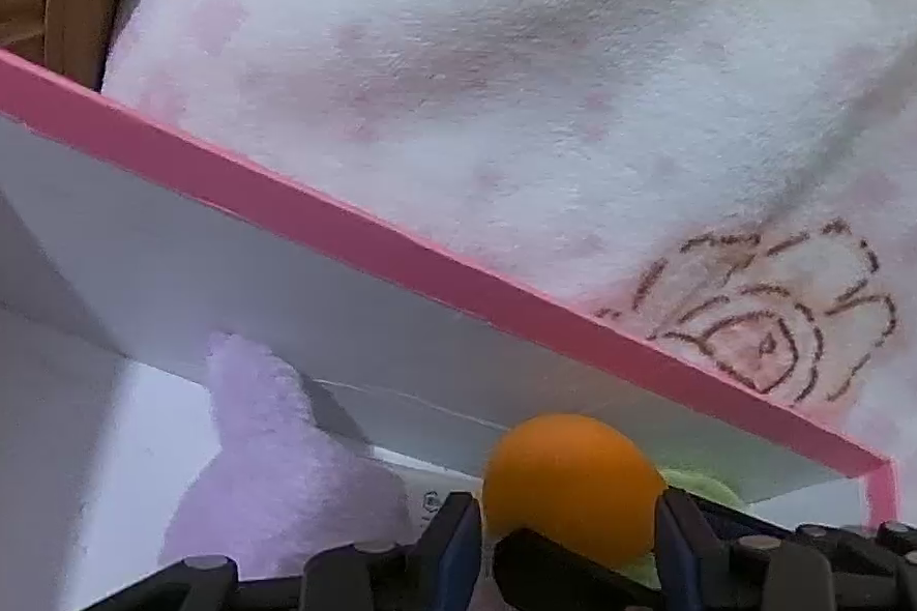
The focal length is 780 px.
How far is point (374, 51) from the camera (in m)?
0.15
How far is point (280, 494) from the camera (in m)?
0.15
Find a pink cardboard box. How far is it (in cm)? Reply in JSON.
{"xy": [387, 240], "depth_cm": 13.8}
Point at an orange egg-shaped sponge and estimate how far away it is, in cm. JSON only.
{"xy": [569, 486], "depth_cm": 15.8}
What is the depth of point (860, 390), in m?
0.23
